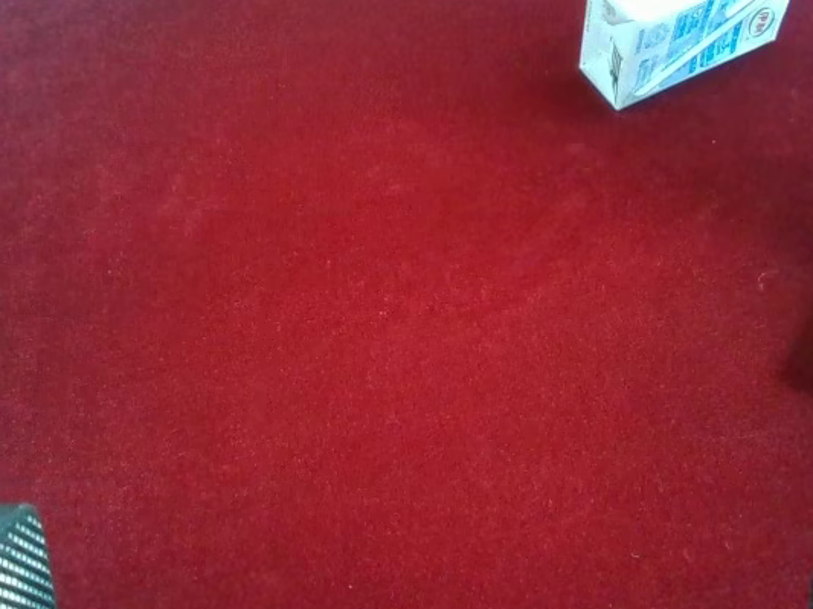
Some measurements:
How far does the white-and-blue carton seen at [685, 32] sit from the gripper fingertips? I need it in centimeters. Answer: about 44cm
